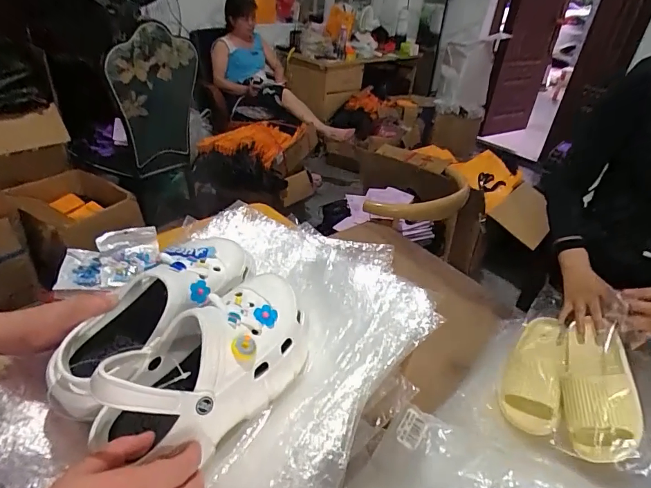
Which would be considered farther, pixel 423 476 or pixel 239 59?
pixel 239 59

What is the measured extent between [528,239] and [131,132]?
2.026m

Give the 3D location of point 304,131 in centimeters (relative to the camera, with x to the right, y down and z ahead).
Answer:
(-11.7, -63.3, 234.9)

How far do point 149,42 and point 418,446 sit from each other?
1751mm

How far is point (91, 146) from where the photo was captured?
220.5cm

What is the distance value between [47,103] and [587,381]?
2.575 m

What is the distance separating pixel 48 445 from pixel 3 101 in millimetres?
2327

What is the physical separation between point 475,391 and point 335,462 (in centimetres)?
50.7

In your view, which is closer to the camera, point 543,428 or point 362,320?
point 362,320

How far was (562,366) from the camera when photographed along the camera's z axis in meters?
0.760

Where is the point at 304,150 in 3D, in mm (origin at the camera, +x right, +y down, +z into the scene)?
(-120, -540, 2404)

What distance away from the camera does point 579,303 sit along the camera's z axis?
0.851m

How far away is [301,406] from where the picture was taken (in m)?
0.425

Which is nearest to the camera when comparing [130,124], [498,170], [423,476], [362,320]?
[362,320]

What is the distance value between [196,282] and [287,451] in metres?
0.199

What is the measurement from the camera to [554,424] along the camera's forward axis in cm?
73.2

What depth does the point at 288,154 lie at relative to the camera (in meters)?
2.429

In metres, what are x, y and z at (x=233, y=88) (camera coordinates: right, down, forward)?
(-0.586, -0.988, 2.647)

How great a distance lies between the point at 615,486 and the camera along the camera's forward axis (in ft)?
2.118

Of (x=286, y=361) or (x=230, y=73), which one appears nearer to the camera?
(x=286, y=361)

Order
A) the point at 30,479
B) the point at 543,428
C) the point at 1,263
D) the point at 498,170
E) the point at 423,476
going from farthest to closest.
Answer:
the point at 498,170
the point at 1,263
the point at 543,428
the point at 423,476
the point at 30,479

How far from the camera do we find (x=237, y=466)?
0.386 metres

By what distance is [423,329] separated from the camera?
0.529 metres
